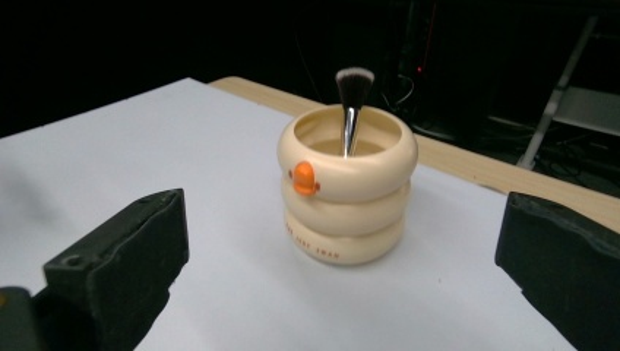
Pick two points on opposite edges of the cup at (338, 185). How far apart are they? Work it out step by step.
Real size ≈ 9.5 cm
Edge pixels: (281, 185), (410, 185)
Apparent size = 410 - 281 = 129 px
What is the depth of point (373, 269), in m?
0.247
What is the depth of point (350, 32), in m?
1.292
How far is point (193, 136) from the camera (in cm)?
43.1
